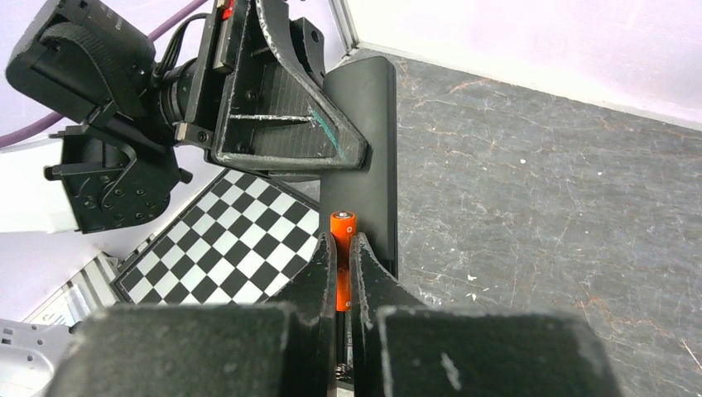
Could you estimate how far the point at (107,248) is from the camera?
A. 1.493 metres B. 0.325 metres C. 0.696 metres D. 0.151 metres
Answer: C
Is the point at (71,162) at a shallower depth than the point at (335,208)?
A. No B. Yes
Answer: A
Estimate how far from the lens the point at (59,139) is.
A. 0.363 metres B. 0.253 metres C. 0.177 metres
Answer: B
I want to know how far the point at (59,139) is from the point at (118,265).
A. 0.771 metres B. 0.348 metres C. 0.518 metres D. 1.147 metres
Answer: C
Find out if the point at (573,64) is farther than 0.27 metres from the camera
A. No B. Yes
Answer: B
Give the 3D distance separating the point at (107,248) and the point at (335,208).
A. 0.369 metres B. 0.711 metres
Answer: B
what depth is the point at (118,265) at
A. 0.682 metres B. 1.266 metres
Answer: A
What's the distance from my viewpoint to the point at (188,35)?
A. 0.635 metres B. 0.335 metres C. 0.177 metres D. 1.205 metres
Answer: A
